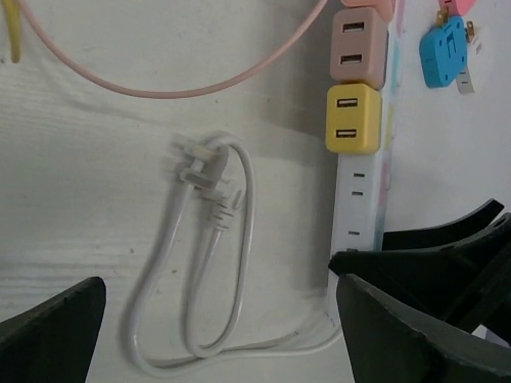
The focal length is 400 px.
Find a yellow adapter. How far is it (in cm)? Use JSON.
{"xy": [354, 120], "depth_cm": 25.5}
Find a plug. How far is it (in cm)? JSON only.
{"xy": [358, 51], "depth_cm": 24.4}
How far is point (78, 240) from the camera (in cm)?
21.0
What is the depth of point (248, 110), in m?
0.269
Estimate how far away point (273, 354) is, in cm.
31.9
